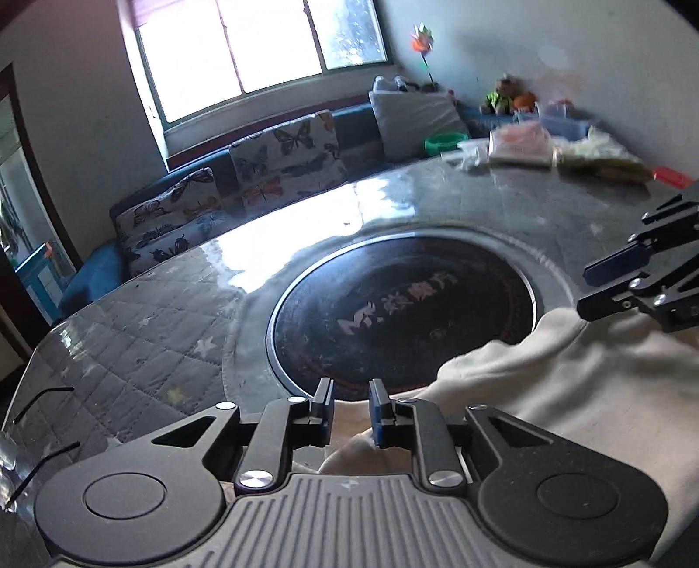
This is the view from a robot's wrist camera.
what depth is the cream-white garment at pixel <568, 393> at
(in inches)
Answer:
The camera is separated from the cream-white garment at pixel <568, 393> by 6 in.
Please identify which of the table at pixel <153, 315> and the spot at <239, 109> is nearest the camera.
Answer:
Measured from the camera, the closer of the table at pixel <153, 315> and the spot at <239, 109> is the table at pixel <153, 315>.
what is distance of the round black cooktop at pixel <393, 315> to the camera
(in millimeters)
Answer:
The estimated depth of the round black cooktop at pixel <393, 315> from the camera is 268 mm.
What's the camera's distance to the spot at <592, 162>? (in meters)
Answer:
Measured from the camera, the spot at <592, 162> is 0.40 m away.
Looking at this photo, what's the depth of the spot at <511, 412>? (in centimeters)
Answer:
The range from the camera to the spot at <511, 412> is 15 cm.
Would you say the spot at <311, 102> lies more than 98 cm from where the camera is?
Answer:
yes
